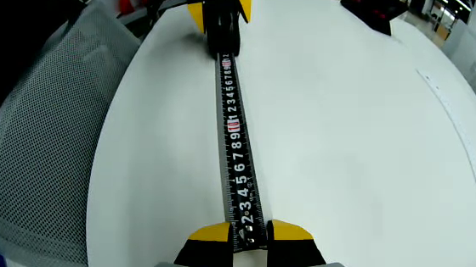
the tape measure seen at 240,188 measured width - 26 millimetres
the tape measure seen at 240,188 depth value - 127 millimetres
